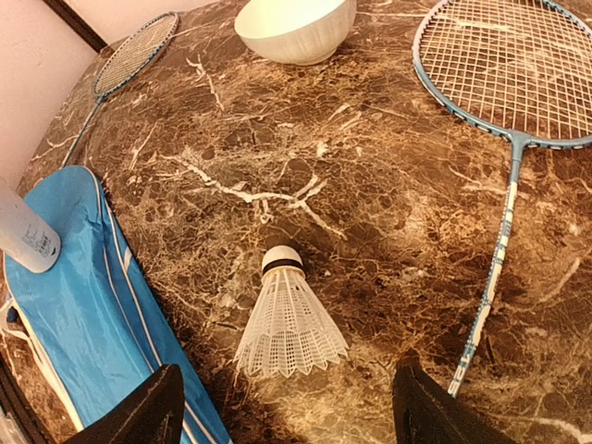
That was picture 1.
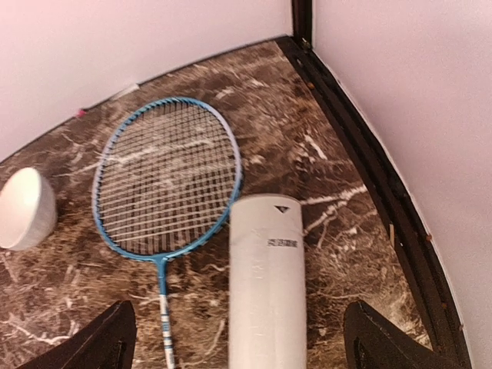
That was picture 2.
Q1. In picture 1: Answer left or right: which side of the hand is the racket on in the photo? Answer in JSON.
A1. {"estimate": "right"}

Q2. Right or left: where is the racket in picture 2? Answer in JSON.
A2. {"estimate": "left"}

